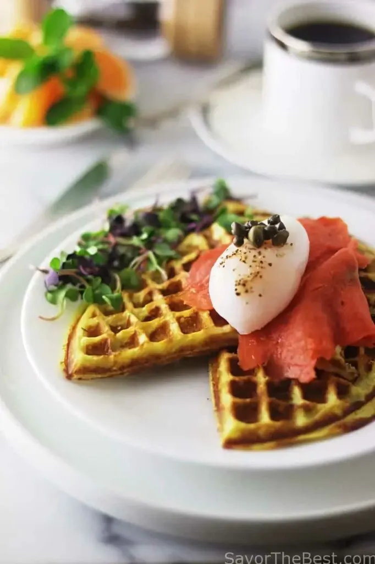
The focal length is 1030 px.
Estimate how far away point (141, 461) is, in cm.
47.3
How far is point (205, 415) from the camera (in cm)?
48.3
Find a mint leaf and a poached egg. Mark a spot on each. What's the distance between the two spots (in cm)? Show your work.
Mint leaf: at (83, 75), depth ≈ 69.8 cm
Poached egg: at (259, 278), depth ≈ 48.7 cm
Difference in the image plane ≈ 17.3 cm
Depth difference = 69.8 - 48.7 = 21.1 cm
Total distance = √(difference in the image plane² + depth difference²) = √(17.3² + 21.1²) = 27.3 cm
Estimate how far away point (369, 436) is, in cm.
45.6
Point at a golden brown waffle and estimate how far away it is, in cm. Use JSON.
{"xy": [150, 321], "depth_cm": 51.4}
